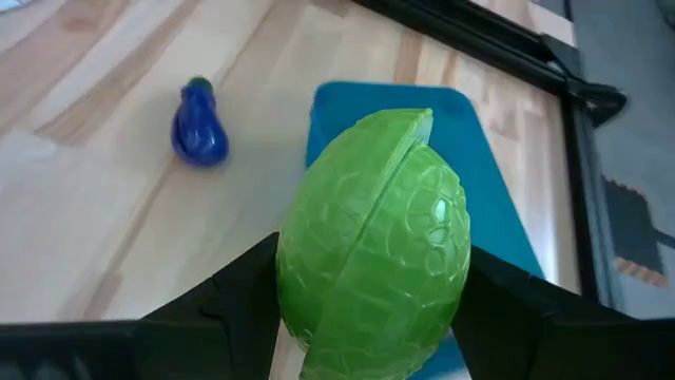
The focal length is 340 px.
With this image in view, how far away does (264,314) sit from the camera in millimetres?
80

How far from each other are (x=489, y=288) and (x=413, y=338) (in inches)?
0.78

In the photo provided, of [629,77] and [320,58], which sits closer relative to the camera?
[320,58]

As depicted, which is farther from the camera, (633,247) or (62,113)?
(633,247)

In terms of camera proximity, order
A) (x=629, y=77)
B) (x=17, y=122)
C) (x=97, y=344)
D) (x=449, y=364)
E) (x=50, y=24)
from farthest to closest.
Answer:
(x=629, y=77) → (x=50, y=24) → (x=17, y=122) → (x=449, y=364) → (x=97, y=344)

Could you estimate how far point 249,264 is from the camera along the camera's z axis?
3.21 inches

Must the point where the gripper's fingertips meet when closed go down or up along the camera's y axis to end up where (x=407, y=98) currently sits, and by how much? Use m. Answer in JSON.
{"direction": "up", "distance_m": 0.086}

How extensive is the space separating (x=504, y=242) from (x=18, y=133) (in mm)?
330

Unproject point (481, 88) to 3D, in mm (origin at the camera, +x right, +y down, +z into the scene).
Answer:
(163, -113, 384)

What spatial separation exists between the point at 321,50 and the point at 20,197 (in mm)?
262

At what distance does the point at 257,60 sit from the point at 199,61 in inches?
1.94

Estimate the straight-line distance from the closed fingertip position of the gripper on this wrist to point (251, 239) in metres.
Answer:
0.15

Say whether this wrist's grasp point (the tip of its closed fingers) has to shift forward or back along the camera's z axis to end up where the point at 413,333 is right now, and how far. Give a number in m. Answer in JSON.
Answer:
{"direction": "back", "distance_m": 0.034}

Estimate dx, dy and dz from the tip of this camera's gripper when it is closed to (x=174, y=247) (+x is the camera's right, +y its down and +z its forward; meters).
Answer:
(-0.114, 0.019, 0.112)

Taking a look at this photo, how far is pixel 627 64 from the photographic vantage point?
7.825ft

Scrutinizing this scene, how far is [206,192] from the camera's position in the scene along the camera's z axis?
0.796 ft

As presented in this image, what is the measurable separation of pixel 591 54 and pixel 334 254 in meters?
2.97

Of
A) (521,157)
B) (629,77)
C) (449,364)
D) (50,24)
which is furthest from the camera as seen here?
(629,77)

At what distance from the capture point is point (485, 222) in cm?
24.8

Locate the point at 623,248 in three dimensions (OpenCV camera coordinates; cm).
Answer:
(128.9, 26.6, 152.6)

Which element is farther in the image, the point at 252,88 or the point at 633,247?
the point at 633,247

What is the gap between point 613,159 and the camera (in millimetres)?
1853

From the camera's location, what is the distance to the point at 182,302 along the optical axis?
0.07 m

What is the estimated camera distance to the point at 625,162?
1883 millimetres

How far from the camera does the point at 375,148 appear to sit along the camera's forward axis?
0.257ft

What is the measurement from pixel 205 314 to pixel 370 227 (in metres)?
0.04

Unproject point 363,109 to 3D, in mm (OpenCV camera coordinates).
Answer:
(20, -59, 255)
